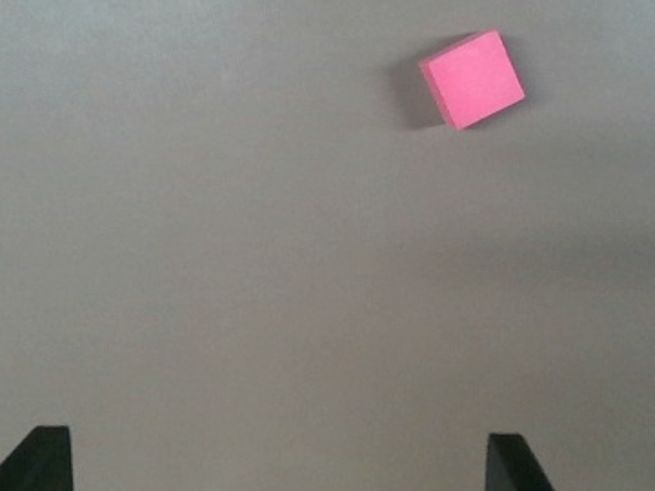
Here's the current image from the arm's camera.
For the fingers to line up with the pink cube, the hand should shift 127mm right.
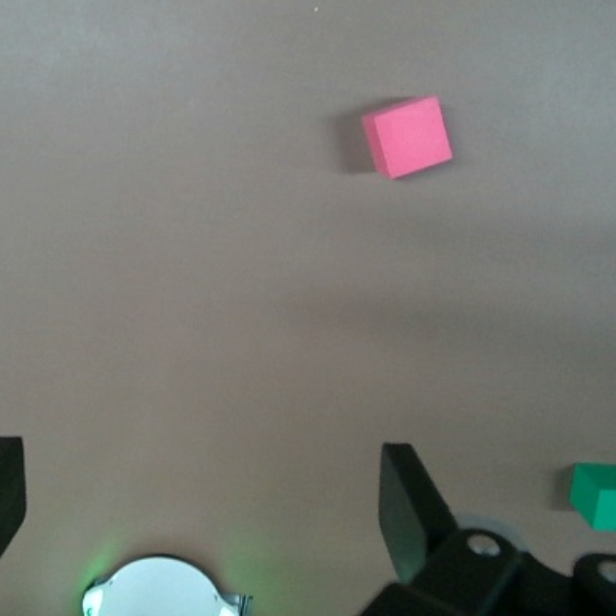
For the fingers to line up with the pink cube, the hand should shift 162mm right.
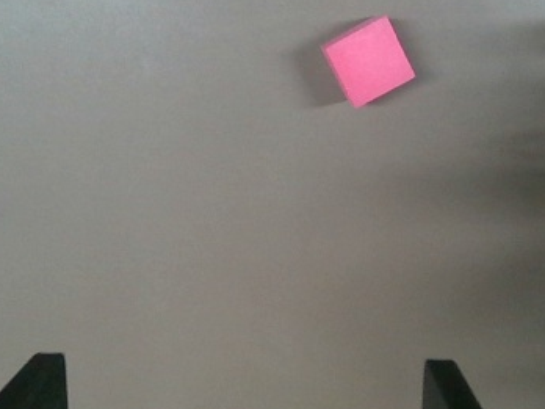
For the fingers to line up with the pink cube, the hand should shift 82mm right.
